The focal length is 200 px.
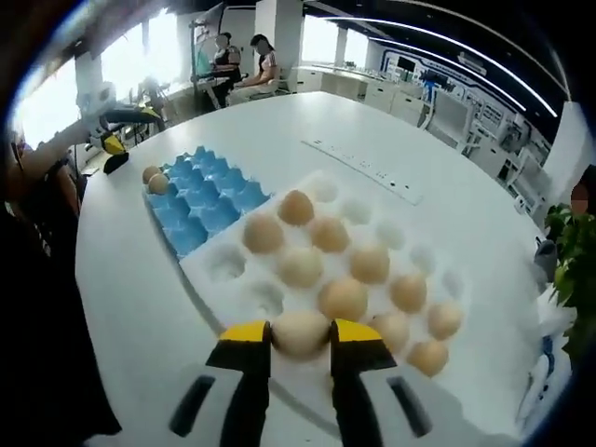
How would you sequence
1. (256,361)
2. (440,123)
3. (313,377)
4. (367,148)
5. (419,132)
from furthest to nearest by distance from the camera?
(440,123), (419,132), (367,148), (313,377), (256,361)

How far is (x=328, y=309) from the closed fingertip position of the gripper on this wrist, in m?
0.031

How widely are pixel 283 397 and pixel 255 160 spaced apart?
381 mm

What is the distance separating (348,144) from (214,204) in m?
0.350

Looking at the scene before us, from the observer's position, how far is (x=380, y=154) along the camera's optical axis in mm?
425

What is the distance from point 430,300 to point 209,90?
7.757ft

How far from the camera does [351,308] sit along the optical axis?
0.146m

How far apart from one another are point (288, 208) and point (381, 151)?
353 millimetres

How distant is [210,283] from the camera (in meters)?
0.169

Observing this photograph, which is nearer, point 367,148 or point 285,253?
point 285,253

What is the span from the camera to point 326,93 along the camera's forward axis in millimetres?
862

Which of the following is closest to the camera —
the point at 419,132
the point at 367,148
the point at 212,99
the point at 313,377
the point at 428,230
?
the point at 313,377

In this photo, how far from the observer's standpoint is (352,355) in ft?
0.225

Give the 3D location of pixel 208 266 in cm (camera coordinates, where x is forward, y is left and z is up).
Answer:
(17.9, 9.3, -3.8)

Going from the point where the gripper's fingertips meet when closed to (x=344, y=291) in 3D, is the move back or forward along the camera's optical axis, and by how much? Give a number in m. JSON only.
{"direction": "forward", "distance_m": 0.025}

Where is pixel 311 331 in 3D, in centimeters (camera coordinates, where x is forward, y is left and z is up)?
(9.8, -0.6, -5.7)

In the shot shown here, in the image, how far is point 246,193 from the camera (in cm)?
26.4

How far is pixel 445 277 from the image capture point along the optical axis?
18.5cm

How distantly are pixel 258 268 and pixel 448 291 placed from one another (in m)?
0.216

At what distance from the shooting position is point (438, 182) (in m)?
0.378

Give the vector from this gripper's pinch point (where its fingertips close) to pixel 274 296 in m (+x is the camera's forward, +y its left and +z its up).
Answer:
(0.040, 0.035, -0.005)

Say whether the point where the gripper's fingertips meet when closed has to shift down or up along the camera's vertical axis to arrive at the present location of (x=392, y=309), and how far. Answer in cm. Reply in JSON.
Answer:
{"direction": "down", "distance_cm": 2.0}

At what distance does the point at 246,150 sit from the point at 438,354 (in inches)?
18.11

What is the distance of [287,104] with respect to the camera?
653 millimetres

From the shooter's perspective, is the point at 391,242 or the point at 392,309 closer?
the point at 392,309

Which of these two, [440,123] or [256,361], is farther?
[440,123]

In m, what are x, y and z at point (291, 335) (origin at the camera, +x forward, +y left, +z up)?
(0.096, 0.005, -0.058)
